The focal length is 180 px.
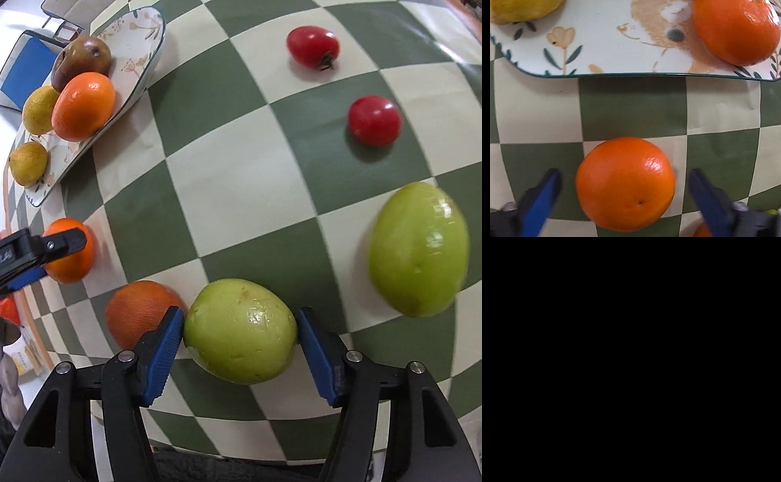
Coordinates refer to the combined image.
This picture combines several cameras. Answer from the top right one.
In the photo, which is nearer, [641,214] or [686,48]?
[641,214]

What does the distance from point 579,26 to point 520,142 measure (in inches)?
4.05

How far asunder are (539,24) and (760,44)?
0.148 metres

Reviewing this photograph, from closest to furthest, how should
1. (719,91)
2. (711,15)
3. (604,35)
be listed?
(711,15) → (604,35) → (719,91)

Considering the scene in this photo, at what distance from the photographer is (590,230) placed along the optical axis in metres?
0.136

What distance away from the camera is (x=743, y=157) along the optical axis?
141 mm

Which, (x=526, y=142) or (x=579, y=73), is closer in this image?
(x=579, y=73)

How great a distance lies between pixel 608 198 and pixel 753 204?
0.566ft

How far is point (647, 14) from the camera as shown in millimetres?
112

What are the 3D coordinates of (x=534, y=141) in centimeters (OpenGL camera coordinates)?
(-8.0, -1.8, -12.3)

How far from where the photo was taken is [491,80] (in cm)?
11.3

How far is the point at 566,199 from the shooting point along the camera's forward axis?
131 millimetres

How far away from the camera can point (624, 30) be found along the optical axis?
11.2 centimetres

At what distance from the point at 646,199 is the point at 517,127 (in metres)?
0.114

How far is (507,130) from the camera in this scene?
0.120 m

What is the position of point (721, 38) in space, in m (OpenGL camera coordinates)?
(0.049, 0.045, -0.084)

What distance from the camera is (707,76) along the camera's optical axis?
0.330 feet
